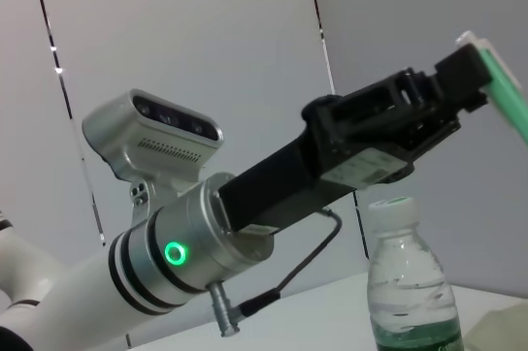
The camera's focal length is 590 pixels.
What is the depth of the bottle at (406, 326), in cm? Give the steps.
True size ≈ 5.6 cm
Edges: (374, 332), (457, 317)
Size in the image = √((457 − 374)² + (332 − 317)²) = 84 px
Depth = focal length × true size / size in the image = 590 × 5.6 / 84 = 39.3 cm
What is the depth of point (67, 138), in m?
0.821
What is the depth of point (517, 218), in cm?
67.2
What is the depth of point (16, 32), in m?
0.796
